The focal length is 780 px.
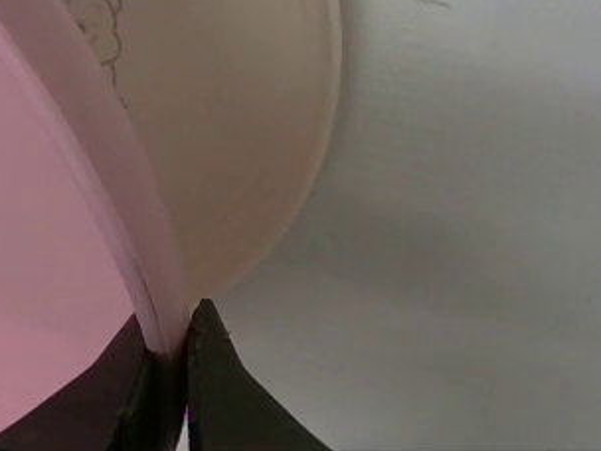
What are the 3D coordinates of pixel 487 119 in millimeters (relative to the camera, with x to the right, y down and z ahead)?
(58, -33, 253)

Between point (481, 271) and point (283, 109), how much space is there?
8.6cm

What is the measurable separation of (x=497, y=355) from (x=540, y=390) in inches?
0.75

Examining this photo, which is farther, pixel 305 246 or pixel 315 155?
pixel 305 246

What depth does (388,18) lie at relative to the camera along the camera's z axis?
0.250 metres

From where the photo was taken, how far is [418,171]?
262mm

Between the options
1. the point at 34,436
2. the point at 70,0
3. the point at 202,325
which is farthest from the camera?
the point at 70,0

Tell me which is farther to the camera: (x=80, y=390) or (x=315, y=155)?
(x=315, y=155)

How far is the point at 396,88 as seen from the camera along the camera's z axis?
0.256 m

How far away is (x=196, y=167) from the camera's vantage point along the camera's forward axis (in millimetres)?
275

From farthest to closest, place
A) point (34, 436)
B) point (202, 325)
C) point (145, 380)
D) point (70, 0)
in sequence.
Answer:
point (70, 0)
point (202, 325)
point (145, 380)
point (34, 436)

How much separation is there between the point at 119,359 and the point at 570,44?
0.185 meters

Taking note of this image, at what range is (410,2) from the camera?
24.8cm

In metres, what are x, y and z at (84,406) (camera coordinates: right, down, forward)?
(-0.026, 0.022, 0.090)

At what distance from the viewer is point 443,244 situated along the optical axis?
0.268 metres

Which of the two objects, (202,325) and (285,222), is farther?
(285,222)

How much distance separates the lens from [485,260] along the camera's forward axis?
0.874 feet

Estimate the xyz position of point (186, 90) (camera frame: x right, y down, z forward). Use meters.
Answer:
(-0.040, -0.048, 0.270)

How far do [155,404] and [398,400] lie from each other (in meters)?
0.185

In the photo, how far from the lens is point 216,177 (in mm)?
274

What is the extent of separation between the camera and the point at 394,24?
0.822 ft

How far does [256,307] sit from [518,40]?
0.423 feet
